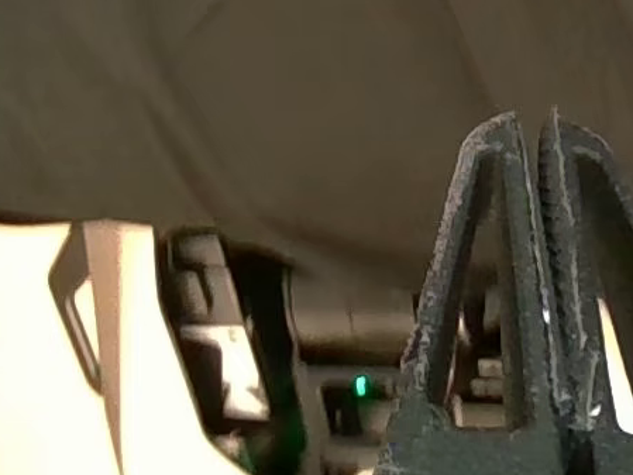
pixel (339,109) ↔ pixel (96,71) distance (cm) ... 8.1
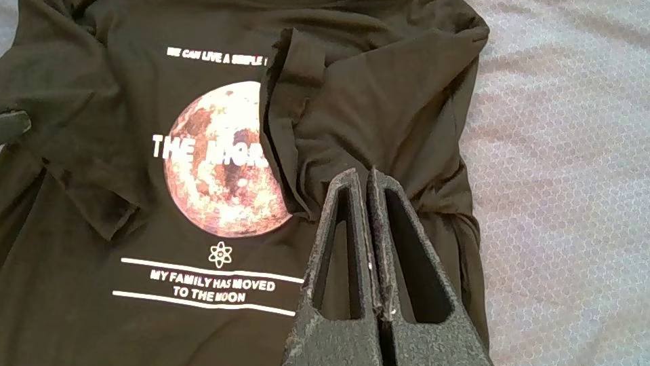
pixel (508,252) ↔ pixel (245,219) distance (cm) ... 22.3
